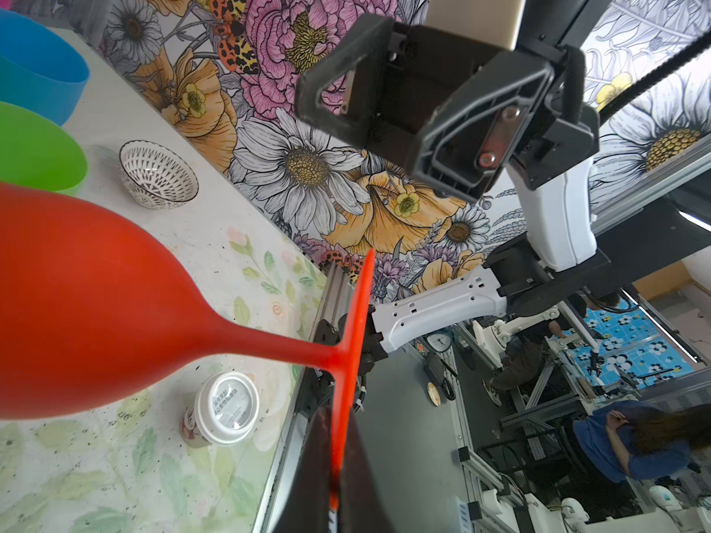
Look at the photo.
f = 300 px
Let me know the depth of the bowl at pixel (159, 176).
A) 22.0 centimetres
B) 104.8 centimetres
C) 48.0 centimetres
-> C
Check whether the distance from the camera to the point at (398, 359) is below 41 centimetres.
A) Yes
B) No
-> B
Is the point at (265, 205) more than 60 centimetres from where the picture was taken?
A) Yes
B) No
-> A
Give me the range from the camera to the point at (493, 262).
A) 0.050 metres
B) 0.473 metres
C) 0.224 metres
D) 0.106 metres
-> B
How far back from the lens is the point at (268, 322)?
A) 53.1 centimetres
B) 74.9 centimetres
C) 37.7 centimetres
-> A
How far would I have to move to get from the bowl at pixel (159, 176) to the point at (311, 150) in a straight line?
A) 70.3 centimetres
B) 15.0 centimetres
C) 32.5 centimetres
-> C
